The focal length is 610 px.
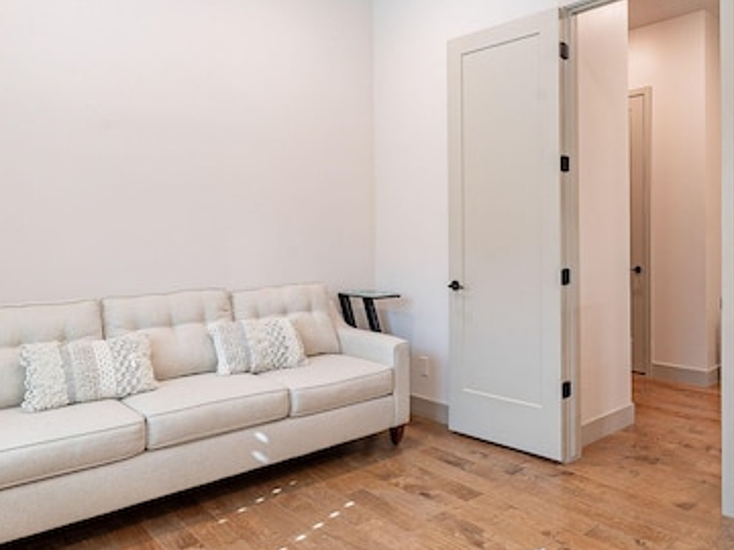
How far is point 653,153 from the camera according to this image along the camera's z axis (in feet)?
15.5

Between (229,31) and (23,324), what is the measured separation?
196 centimetres

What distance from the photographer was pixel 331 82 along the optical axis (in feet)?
13.7

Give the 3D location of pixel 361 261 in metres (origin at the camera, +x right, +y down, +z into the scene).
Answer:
(-0.01, -0.10, 4.39)

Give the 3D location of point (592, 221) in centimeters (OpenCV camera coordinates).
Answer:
(133, -32, 340)

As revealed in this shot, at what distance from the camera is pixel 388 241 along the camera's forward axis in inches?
170

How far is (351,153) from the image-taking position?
4.29 m

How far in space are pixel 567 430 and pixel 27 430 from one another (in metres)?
2.42

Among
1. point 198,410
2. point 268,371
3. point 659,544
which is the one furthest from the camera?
point 268,371

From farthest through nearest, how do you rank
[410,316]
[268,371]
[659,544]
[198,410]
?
[410,316] → [268,371] → [198,410] → [659,544]

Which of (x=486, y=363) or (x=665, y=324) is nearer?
(x=486, y=363)

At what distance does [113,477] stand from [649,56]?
15.5 feet

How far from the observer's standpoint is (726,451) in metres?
2.44

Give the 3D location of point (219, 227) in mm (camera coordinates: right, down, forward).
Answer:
(-857, -299, 3790)

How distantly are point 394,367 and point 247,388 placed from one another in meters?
0.82

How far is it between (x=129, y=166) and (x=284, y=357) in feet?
4.38

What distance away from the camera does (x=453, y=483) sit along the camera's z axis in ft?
9.97

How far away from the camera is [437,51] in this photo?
149 inches

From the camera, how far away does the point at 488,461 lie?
3.30 m

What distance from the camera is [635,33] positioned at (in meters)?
4.81

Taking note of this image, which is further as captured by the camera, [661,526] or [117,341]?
[117,341]

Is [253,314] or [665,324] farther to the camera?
[665,324]

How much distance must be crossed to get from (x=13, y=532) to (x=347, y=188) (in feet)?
8.57
